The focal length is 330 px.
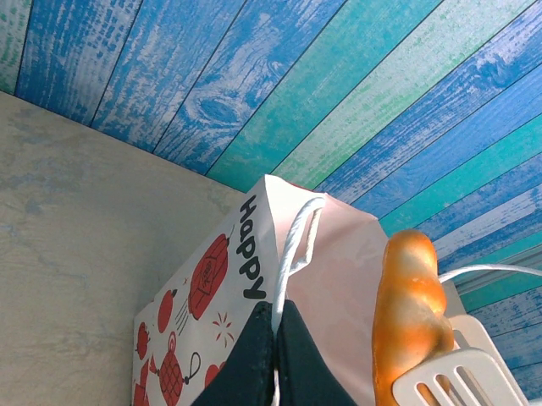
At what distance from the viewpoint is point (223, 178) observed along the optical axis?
0.589 m

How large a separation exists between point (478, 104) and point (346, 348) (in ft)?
1.466

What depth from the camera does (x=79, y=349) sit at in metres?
0.318

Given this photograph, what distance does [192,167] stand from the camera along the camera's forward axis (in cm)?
56.3

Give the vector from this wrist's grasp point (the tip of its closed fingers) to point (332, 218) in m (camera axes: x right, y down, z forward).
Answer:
(0.046, -0.021, 0.165)

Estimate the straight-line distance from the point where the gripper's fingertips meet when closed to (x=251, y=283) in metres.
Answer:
0.094

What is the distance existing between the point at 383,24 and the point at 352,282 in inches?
12.86

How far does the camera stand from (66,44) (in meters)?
0.394

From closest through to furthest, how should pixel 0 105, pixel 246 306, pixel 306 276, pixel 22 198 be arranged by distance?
1. pixel 246 306
2. pixel 306 276
3. pixel 22 198
4. pixel 0 105

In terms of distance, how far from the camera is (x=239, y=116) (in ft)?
1.624

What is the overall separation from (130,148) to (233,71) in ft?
0.626

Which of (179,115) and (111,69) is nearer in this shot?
(111,69)

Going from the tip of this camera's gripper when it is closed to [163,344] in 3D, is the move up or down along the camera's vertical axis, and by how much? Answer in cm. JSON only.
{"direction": "down", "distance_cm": 8.5}

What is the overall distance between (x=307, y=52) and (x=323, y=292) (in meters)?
0.308

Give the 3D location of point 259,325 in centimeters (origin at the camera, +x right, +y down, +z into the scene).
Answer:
(-0.3, 2.8, 7.6)

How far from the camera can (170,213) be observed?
471mm

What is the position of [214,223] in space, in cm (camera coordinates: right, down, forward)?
(-8.9, 3.1, 51.3)

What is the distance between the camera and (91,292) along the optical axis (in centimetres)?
35.2

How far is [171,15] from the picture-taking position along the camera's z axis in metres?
0.380

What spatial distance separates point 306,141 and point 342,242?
299 millimetres

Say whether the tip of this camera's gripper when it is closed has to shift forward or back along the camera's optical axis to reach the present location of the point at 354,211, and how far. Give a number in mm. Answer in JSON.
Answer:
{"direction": "forward", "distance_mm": 164}

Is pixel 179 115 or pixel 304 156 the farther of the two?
pixel 304 156

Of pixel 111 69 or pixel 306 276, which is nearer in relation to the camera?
pixel 306 276

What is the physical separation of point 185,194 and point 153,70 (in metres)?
0.180

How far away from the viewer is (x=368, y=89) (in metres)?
0.477

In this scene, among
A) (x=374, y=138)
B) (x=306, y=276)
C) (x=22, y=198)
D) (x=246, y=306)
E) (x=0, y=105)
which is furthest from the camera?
(x=374, y=138)

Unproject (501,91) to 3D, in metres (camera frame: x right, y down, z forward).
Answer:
(0.346, -0.169, 0.494)
